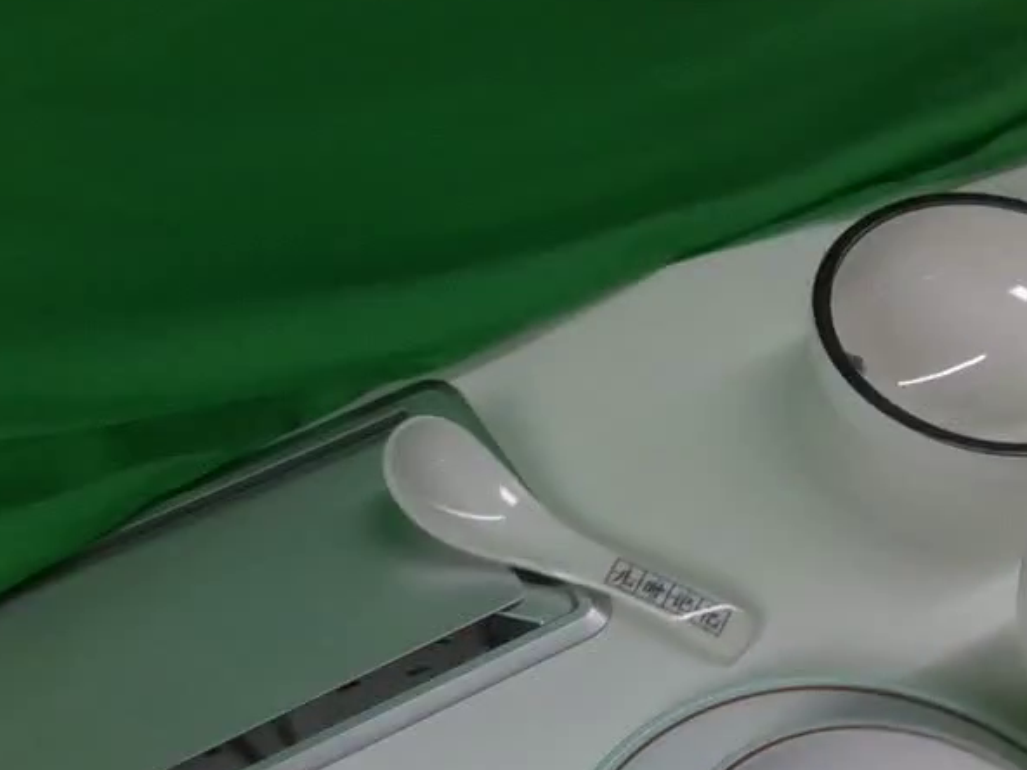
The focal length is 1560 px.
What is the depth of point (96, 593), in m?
0.49
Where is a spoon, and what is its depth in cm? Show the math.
Pixel: (460, 493)
Opposite edges: (388, 444), (731, 661)
Size in the image = sqrt((731 - 388)^2 + (661 - 444)^2) = 406 px
Physical size ≈ 12.7 cm
Distance = focal length * physical size / size in the image = 1560 * 12.7 / 406 = 48.8 cm
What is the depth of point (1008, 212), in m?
0.53
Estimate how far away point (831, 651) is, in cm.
49.2
